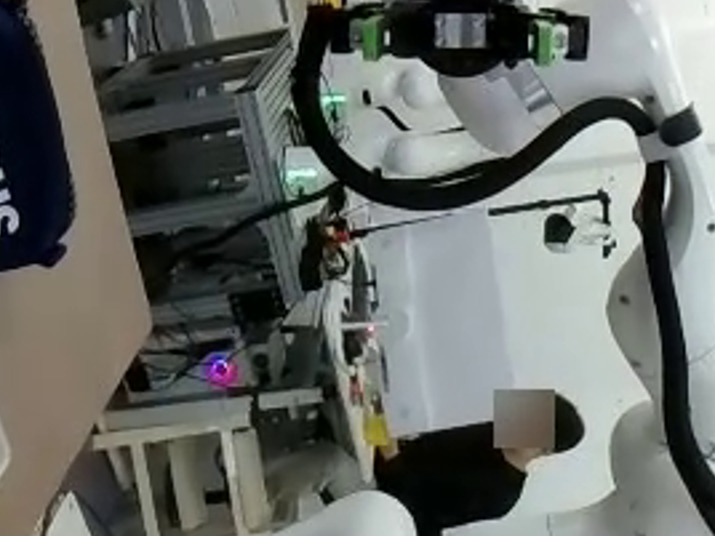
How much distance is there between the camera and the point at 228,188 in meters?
2.605

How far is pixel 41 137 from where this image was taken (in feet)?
2.146

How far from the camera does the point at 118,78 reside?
288.5 centimetres

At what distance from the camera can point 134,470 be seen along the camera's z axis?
113.25 inches

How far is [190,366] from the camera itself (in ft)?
9.501

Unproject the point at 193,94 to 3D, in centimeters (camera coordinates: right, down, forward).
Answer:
(-45.7, -47.9, 263.1)

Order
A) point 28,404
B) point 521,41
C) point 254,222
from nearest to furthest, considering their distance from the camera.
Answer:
1. point 521,41
2. point 28,404
3. point 254,222

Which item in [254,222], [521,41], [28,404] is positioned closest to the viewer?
[521,41]

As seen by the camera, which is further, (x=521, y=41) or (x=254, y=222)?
(x=254, y=222)

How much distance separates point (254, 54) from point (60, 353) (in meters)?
2.012

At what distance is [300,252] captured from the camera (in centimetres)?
274.0

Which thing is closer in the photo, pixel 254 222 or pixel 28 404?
pixel 28 404

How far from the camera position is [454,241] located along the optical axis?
2.553 metres

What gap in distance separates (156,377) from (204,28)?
2174mm

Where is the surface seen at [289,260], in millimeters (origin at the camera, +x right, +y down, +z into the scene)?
(-185, -22, 2615)

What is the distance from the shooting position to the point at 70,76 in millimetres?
920

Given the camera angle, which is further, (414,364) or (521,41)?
(414,364)

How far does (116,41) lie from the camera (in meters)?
3.133

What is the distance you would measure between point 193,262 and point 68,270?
1913 millimetres

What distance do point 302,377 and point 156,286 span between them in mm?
511

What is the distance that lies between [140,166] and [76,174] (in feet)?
6.116

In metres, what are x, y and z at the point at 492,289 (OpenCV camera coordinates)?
(0.355, 0.056, 2.548)

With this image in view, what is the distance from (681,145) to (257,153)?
6.028 ft
